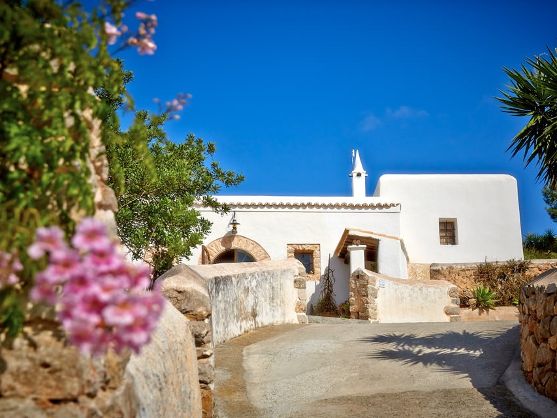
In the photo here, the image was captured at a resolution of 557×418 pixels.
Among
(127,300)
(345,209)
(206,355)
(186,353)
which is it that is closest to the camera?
(127,300)

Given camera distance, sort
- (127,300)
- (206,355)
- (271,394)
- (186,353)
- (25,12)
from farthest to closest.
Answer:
(271,394)
(206,355)
(186,353)
(25,12)
(127,300)

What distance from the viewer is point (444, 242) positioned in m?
21.6

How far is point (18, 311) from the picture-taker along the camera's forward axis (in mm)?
1944

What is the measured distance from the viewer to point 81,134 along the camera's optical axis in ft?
7.33

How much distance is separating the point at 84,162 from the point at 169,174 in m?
5.72

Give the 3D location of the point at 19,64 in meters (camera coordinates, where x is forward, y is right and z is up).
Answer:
(2.11, -0.95, 0.53)

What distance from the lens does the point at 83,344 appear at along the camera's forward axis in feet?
4.99

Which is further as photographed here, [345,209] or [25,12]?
[345,209]

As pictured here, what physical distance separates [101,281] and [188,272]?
5146 mm

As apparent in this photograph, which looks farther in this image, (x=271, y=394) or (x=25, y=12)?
(x=271, y=394)

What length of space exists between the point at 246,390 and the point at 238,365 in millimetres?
1000

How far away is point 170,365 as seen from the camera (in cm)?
371

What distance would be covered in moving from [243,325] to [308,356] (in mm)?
1910

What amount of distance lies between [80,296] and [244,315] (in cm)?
941

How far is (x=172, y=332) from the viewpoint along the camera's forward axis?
4.03m

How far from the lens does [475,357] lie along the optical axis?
8.69 metres

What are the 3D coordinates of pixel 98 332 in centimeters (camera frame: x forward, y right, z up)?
(155, -49, -33)

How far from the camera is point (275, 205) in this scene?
20.0 m

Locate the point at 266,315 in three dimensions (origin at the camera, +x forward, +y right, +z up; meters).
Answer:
(11.93, -0.25, -2.24)

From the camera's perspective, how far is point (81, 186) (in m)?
2.07

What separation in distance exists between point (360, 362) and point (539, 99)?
4.75 meters

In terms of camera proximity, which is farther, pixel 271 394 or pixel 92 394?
pixel 271 394
